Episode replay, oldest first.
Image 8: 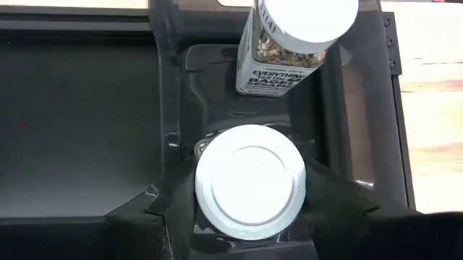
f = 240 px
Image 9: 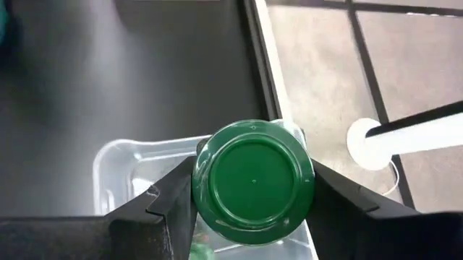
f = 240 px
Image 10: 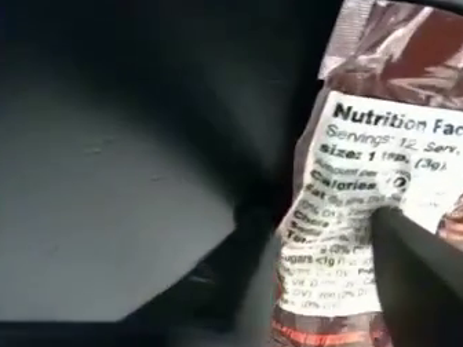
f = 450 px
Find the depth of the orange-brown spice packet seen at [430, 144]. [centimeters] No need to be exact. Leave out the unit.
9

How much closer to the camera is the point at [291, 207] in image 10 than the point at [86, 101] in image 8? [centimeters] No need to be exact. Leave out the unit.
10

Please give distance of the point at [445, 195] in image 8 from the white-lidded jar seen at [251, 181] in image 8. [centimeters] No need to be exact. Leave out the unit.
25

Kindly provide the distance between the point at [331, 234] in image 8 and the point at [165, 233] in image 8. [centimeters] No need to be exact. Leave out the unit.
5

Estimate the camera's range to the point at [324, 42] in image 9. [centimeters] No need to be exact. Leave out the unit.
150

